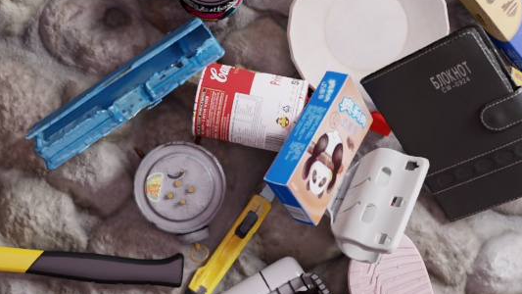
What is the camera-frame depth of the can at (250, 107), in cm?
102.0
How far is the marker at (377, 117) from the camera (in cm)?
107.0
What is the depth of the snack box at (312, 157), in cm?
99.3
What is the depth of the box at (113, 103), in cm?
100.0
